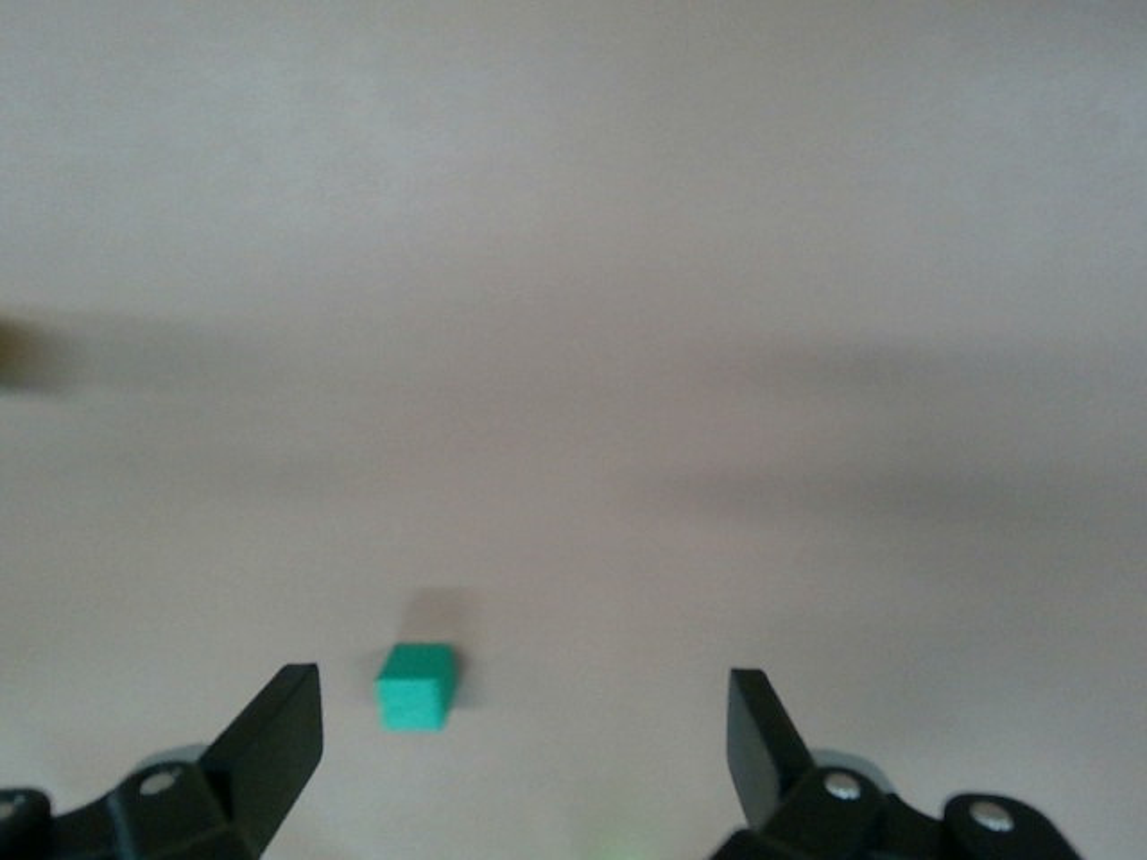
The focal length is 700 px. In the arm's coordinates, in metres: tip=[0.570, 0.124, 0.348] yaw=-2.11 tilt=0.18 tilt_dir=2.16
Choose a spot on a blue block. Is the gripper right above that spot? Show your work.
Blue block: at (416, 681)
Where the gripper would land: (594, 381)
Offset right in the picture: about -0.138 m
Offset up in the picture: about -0.228 m
Picture right, in the arm's axes = (cos(yaw), sin(yaw)) = (cos(-2.11), sin(-2.11)) = (-0.513, -0.858)
Picture up, in the arm's axes = (-sin(yaw), cos(yaw)) = (0.858, -0.513)
Move = offset right * picture right + offset up * picture up = -0.138 * (-0.513, -0.858) + (-0.228) * (0.858, -0.513) = (-0.125, 0.235) m
Target = tip + move = (0.570, 0.124) + (-0.125, 0.235) = (0.445, 0.359) m
Length of the move = sqrt((-0.125)^2 + 0.235^2) = 0.266 m
Lined up (within 0.02 m)? 0.266 >= 0.02, so no
